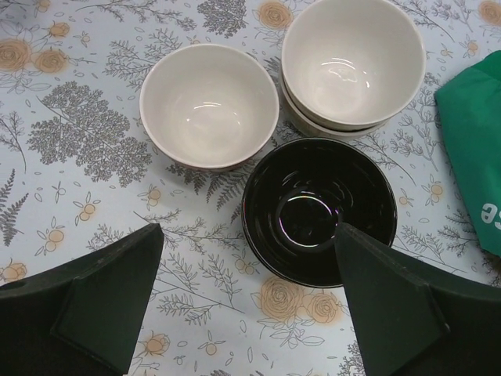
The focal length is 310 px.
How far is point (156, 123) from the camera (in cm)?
26.9
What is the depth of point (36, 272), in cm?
26.7
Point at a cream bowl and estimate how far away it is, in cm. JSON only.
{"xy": [209, 106], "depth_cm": 32.2}
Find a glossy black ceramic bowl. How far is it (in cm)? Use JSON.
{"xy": [314, 184], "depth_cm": 26.9}
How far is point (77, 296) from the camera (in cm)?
7.7
